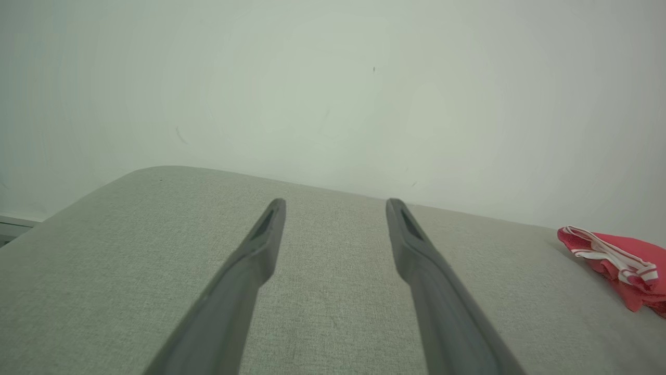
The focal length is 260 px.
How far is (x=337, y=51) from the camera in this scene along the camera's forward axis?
1.683ft

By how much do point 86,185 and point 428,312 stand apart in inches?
31.57

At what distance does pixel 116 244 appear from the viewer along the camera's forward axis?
10.53 inches

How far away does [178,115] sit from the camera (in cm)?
54.3

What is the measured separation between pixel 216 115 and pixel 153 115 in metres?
0.134

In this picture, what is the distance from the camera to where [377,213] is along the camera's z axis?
1.393 feet

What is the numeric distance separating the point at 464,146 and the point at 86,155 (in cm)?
88.5

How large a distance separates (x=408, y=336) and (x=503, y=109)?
0.575m

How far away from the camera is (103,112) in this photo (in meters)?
0.528

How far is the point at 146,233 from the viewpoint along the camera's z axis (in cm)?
28.9

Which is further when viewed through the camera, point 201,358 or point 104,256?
point 104,256

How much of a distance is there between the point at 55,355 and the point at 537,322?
0.447m

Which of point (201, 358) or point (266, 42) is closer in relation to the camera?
point (201, 358)

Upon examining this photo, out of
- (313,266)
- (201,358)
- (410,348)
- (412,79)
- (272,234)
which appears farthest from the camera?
(412,79)

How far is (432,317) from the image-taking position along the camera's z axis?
0.062 metres

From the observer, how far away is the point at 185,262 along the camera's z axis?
259 mm

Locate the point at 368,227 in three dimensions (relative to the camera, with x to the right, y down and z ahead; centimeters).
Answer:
(5.6, 7.1, 37.5)

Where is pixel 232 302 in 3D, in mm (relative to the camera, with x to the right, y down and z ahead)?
(-25, 32, 65)

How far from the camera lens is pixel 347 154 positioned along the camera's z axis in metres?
0.602

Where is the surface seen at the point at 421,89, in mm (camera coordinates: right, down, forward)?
(200, -197, 553)

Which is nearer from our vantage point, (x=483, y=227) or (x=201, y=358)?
(x=201, y=358)

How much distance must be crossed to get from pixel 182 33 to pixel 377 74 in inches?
15.54

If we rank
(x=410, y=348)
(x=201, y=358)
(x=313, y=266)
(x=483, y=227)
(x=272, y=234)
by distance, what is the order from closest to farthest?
(x=201, y=358) → (x=272, y=234) → (x=410, y=348) → (x=313, y=266) → (x=483, y=227)
